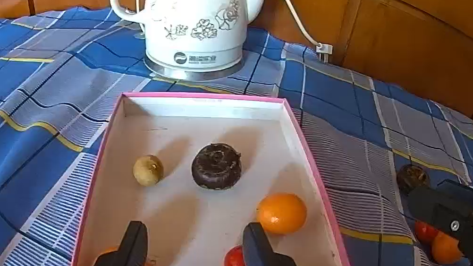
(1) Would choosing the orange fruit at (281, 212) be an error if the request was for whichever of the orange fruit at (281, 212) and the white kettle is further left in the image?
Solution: yes
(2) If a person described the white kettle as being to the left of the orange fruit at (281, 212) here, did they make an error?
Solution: no
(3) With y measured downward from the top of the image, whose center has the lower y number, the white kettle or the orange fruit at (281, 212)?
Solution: the white kettle
